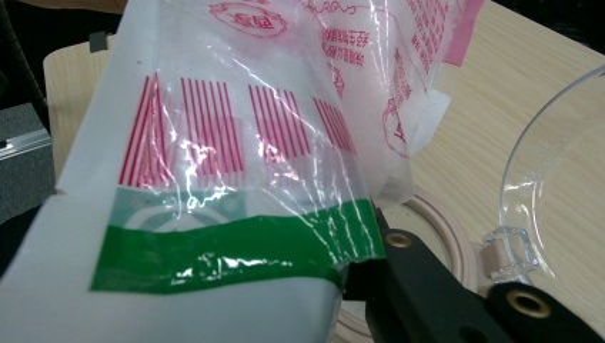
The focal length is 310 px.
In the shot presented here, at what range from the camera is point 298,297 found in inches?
2.37

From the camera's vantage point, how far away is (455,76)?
0.35 metres

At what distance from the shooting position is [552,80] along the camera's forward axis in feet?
1.13

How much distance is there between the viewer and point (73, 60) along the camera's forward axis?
37.8 cm

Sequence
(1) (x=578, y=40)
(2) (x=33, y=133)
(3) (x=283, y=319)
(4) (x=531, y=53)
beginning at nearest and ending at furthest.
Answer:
(3) (x=283, y=319) < (4) (x=531, y=53) < (2) (x=33, y=133) < (1) (x=578, y=40)

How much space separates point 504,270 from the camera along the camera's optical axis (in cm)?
11.5

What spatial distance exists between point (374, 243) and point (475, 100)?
0.32 meters

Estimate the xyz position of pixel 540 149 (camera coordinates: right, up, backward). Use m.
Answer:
(0.091, 0.008, -0.118)

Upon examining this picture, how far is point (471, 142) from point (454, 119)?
0.103 feet

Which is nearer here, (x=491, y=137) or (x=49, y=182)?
(x=491, y=137)

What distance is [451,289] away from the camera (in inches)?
2.38

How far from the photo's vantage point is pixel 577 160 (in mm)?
278

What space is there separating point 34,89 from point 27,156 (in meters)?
1.12

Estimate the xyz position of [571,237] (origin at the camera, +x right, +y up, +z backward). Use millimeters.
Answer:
(204, -51, -233)

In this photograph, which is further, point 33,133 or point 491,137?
point 33,133

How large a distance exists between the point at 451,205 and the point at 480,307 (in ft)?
0.70

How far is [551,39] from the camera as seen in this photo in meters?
0.40

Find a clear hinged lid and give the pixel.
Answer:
(548, 172)
